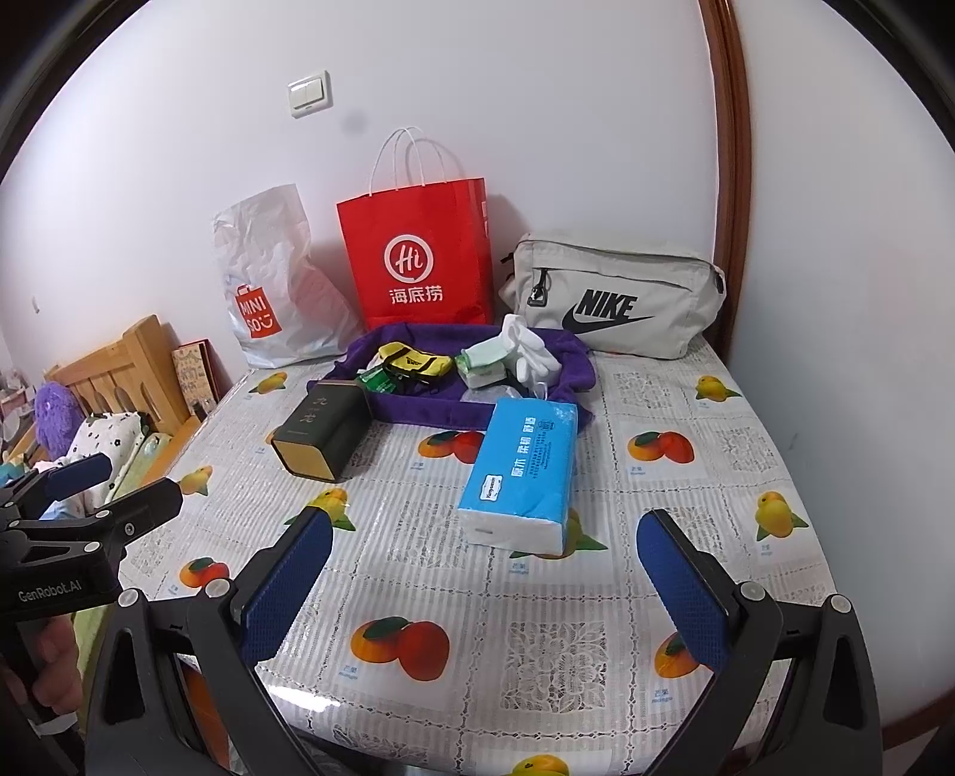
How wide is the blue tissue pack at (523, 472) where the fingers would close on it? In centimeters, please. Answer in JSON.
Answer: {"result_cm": 8.9}
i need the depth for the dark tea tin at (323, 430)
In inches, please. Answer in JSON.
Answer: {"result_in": 15.0}
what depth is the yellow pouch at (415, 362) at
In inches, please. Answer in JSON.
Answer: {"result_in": 21.1}
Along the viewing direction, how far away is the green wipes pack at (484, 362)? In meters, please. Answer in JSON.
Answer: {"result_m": 0.477}
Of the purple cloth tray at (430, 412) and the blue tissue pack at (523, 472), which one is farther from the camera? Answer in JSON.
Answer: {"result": "purple cloth tray"}
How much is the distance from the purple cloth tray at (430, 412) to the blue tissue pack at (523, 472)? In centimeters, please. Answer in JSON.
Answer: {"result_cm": 17.9}
